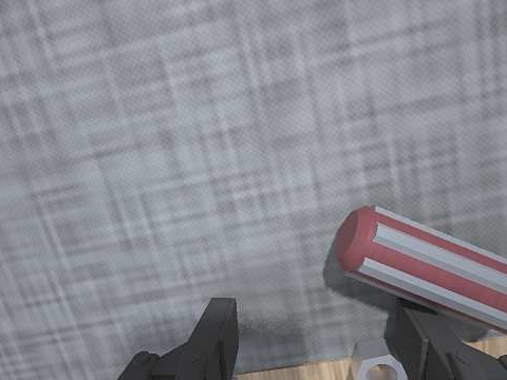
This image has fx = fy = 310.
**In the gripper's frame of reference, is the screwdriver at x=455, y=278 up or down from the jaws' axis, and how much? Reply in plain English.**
A correction of 3.3 cm up.

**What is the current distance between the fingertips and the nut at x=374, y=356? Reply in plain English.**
I estimate 2.6 cm.

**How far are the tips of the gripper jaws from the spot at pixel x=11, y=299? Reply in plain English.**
13.4 cm from the fingertips.

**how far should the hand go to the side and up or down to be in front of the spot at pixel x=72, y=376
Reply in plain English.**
11.2 cm to the left and 3.6 cm down should do it.

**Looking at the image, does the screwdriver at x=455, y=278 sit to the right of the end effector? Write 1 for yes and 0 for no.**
1

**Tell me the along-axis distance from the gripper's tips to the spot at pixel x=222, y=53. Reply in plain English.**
The spot at pixel x=222, y=53: 0.5 cm.

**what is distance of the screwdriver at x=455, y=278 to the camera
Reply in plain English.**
Its depth is about 9.9 cm.

